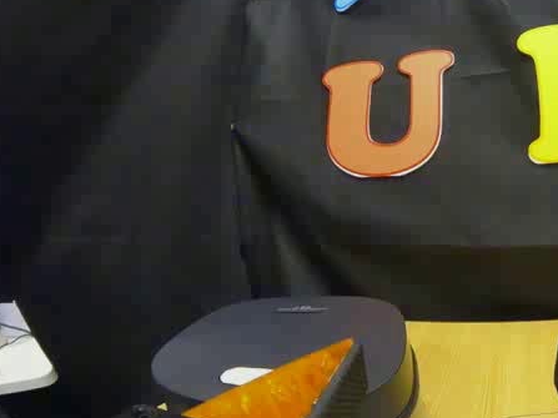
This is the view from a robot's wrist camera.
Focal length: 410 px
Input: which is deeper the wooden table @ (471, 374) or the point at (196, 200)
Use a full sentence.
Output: Of the wooden table @ (471, 374) and the point at (196, 200), the more remote from the camera is the point at (196, 200).
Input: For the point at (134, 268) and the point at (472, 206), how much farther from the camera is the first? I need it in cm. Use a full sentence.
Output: The depth of the point at (134, 268) minus the depth of the point at (472, 206) comes out to 27.4 centimeters.
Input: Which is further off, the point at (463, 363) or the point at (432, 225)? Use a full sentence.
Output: Measured from the camera, the farther of the point at (463, 363) and the point at (432, 225) is the point at (432, 225).
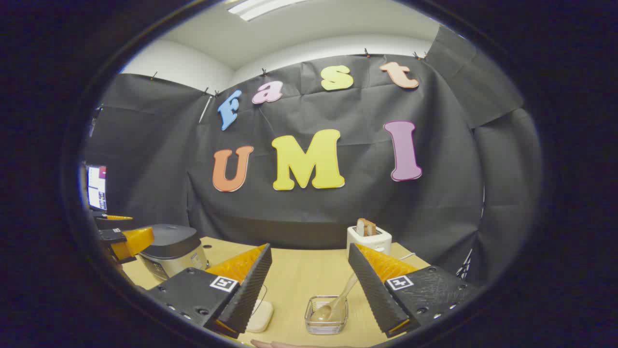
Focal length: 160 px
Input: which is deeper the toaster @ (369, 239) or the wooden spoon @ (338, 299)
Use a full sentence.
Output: Of the toaster @ (369, 239) and the wooden spoon @ (338, 299), the more remote from the camera is the toaster.
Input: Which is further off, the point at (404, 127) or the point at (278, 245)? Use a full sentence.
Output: Measured from the camera, the farther of the point at (404, 127) and the point at (278, 245) is the point at (278, 245).
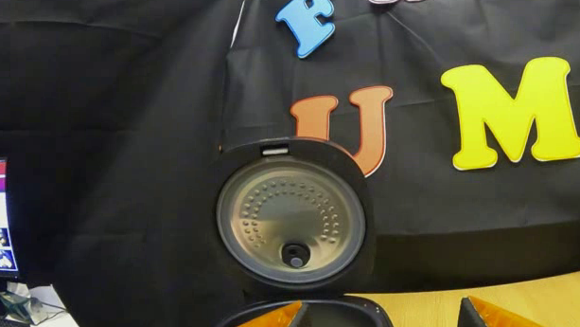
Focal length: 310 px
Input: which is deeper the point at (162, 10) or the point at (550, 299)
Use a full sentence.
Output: Of the point at (162, 10) and the point at (550, 299), the more remote from the camera is the point at (162, 10).
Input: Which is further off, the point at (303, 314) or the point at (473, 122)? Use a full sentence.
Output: Measured from the camera, the farther of the point at (303, 314) and the point at (473, 122) is the point at (473, 122).
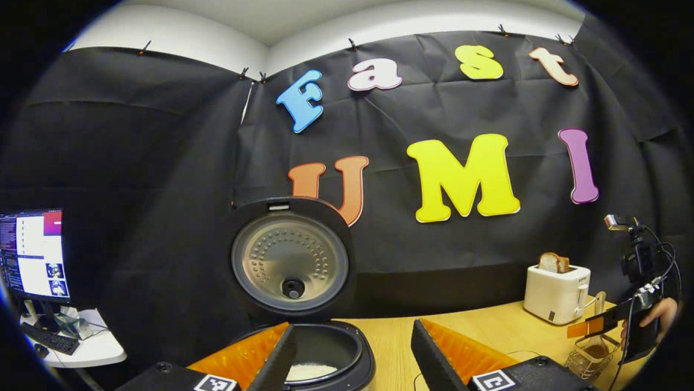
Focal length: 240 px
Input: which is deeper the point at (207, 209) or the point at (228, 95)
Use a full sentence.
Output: Of the point at (207, 209) and the point at (228, 95), the more remote from the camera is the point at (228, 95).
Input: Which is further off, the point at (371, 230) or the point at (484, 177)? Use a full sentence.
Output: Measured from the camera, the farther of the point at (371, 230) and the point at (484, 177) is the point at (371, 230).
